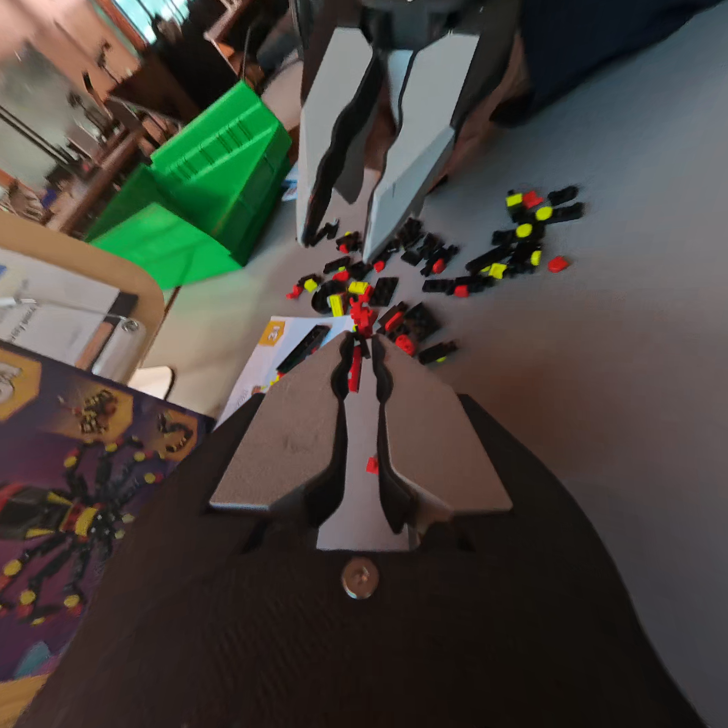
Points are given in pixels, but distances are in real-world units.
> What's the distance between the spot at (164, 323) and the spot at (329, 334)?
~12.1 in
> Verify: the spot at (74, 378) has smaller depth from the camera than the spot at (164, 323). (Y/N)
Y
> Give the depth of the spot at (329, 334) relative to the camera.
~9.2 in
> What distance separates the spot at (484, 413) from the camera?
~3.5 in
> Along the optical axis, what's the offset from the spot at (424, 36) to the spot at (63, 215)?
~53.1 in
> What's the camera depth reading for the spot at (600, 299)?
~5.9 in
